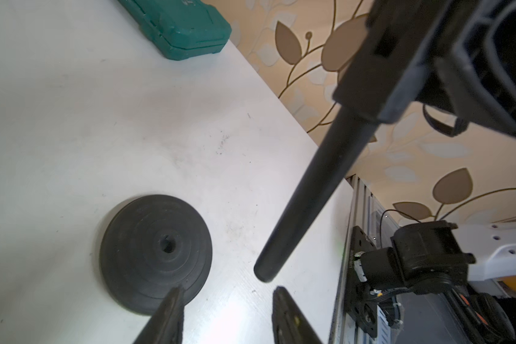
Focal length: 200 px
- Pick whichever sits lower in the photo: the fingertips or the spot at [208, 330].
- the spot at [208, 330]
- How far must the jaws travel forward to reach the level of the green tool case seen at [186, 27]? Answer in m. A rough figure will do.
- about 0.35 m
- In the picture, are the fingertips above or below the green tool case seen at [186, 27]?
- below
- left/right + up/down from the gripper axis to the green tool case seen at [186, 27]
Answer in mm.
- left: 71 mm / up: 151 mm
